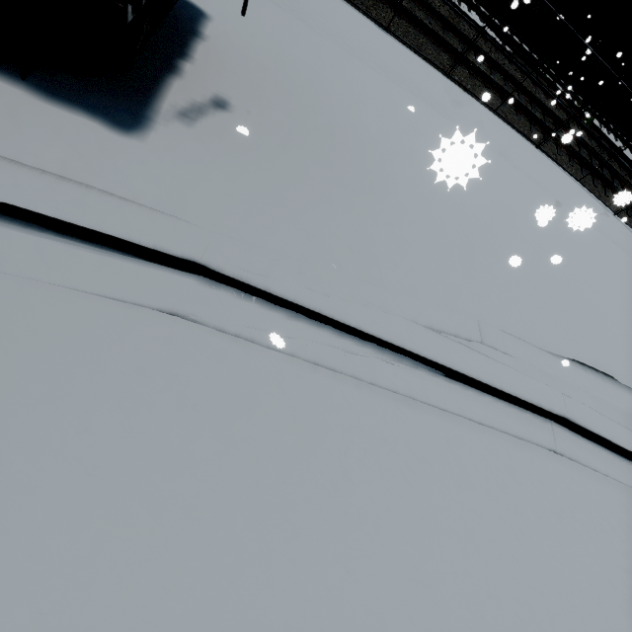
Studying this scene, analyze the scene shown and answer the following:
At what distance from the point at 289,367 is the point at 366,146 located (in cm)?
356

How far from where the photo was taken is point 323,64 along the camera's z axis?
16.6 feet

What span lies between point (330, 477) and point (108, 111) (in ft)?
12.1

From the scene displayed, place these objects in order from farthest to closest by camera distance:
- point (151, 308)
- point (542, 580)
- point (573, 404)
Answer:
point (573, 404) → point (542, 580) → point (151, 308)

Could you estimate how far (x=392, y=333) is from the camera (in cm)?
321

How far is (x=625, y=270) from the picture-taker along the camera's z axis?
8.06 m

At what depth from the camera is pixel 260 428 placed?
2506 millimetres

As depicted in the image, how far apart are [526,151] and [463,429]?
9277 mm

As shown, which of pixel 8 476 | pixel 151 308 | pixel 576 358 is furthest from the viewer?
pixel 576 358

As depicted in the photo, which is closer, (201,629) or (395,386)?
(201,629)

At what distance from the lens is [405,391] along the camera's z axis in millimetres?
3242

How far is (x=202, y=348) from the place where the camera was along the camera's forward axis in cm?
256

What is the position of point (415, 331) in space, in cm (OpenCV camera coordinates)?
(106, 16, 338)

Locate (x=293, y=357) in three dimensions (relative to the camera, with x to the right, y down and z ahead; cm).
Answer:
(-20, 39, 291)

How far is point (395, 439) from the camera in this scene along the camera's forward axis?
305cm

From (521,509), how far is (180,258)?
168 inches

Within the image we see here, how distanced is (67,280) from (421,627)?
3.70 m

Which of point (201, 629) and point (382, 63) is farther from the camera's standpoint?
point (382, 63)

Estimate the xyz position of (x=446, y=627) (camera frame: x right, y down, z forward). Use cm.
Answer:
(104, 249, 252)

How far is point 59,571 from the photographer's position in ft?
5.61

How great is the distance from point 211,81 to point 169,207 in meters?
2.00

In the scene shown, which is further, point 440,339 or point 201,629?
point 440,339

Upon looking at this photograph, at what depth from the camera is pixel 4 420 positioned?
1.86 m
